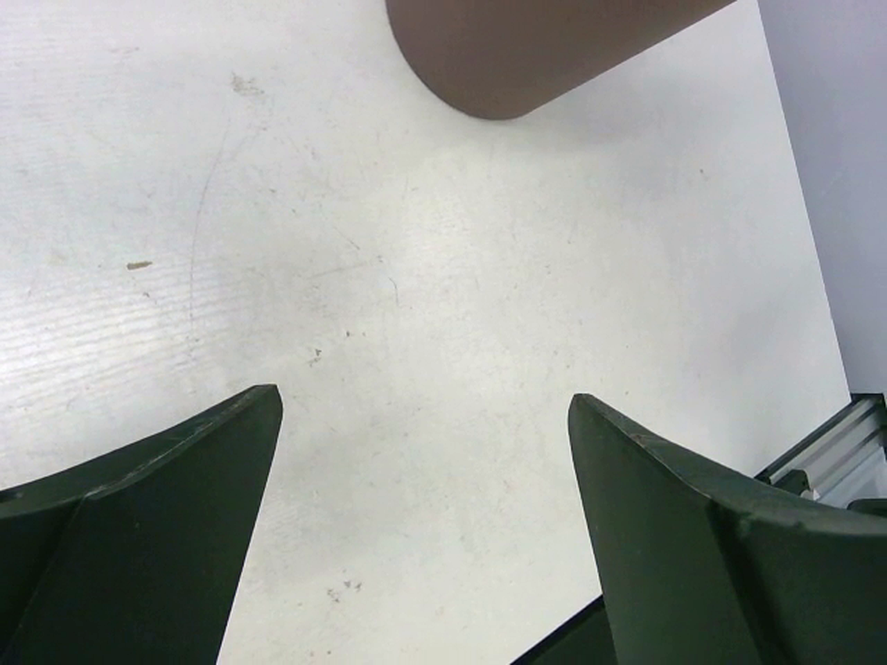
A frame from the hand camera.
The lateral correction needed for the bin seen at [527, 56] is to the right.
